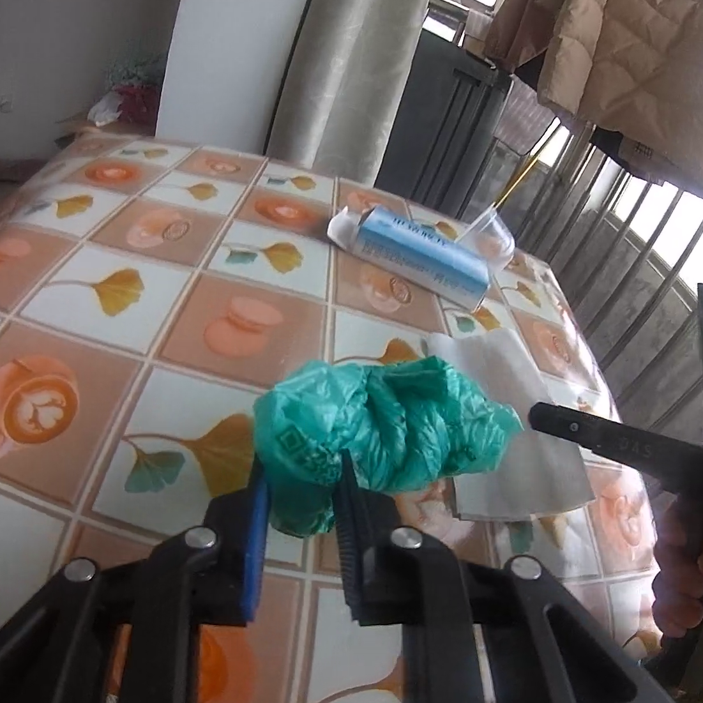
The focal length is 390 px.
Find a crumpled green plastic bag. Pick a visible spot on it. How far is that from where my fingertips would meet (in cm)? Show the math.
Where the fingertips would meet: pixel (295, 472), depth ~ 13.1 cm
Crumpled green plastic bag: pixel (385, 433), depth ~ 11.3 cm
Forward = object depth - fingertip depth = 11.3 - 13.1 = -1.8 cm
Right of the fingertips ~ 2.7 cm
Down from the fingertips ~ -1.6 cm
Total distance = sqrt(forward**2 + right**2 + down**2) = sqrt((-1.8)**2 + 2.7**2 + (-1.6)**2) = 3.6 cm
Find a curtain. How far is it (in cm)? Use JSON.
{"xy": [347, 50], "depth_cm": 61.6}
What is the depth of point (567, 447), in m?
0.209
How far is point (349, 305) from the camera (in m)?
0.291
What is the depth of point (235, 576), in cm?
6.8
